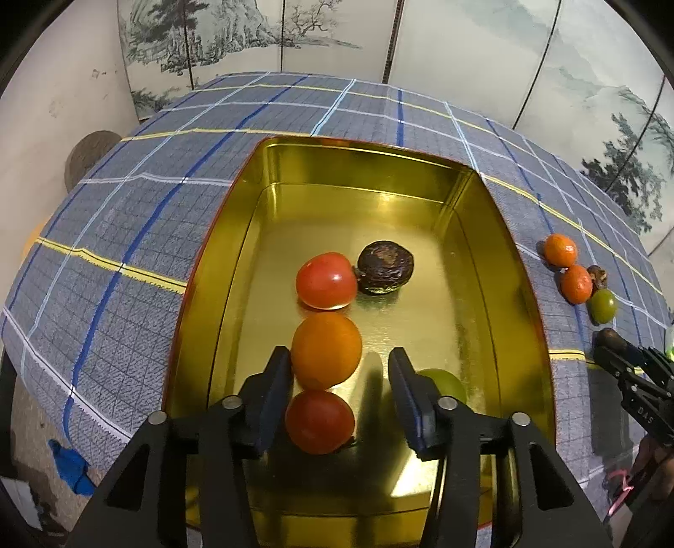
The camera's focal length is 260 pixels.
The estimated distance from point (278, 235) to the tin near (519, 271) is 163 mm.
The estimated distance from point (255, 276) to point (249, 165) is 75 mm.
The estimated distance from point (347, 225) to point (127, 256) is 184 mm.
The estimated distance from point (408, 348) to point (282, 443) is 90 mm.
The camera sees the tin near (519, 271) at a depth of 128 mm.
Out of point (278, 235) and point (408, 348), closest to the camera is point (408, 348).
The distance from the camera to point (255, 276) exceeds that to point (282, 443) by 49 mm.
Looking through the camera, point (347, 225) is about 191 mm away.
